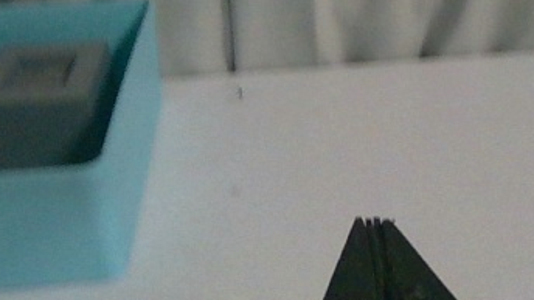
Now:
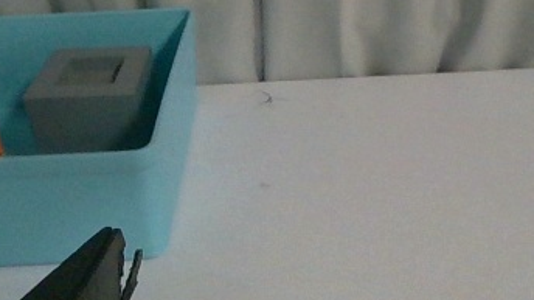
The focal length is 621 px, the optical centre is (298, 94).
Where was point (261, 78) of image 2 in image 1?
[231, 67]
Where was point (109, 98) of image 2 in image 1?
[59, 102]
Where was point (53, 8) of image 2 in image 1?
out of view
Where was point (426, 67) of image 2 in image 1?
[407, 52]
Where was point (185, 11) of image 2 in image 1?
[144, 2]
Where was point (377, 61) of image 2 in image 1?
[356, 46]
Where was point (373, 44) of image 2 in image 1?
[351, 29]
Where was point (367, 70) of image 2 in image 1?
[344, 56]
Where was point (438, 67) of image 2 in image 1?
[421, 51]
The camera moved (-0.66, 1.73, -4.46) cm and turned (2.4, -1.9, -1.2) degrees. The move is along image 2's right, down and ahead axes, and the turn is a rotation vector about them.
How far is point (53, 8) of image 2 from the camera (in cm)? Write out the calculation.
Match in image 1: out of view, so can't triangulate
Depth: about 62.8 cm
